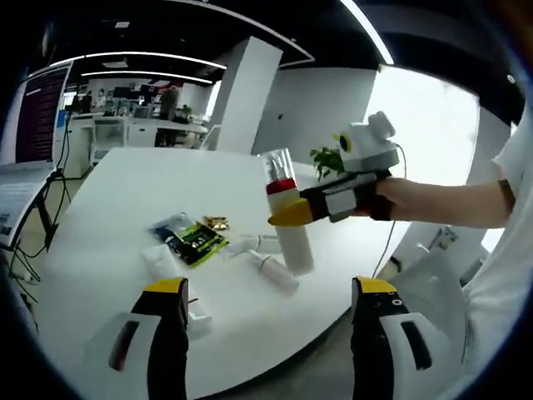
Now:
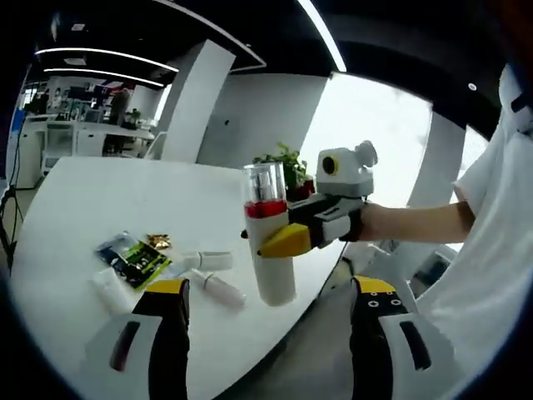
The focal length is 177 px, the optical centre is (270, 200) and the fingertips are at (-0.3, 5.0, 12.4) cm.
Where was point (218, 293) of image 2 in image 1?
[274, 275]
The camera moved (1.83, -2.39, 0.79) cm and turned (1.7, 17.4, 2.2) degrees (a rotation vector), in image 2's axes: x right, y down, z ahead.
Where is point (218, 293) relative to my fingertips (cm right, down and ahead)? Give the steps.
In image 1: (274, 275)
Lens distortion: too large to triangulate
Depth ≈ 29.7 cm
Right of the camera ≈ -9.9 cm
Down from the camera ≈ 18.1 cm
From the fingertips = (right, down, depth) - fingertips = (-9.9, 18.1, 29.7) - (-0.3, 5.0, 12.4) = (-9.6, 13.1, 17.3) cm
If I closed now, would that point be between the fingertips? no
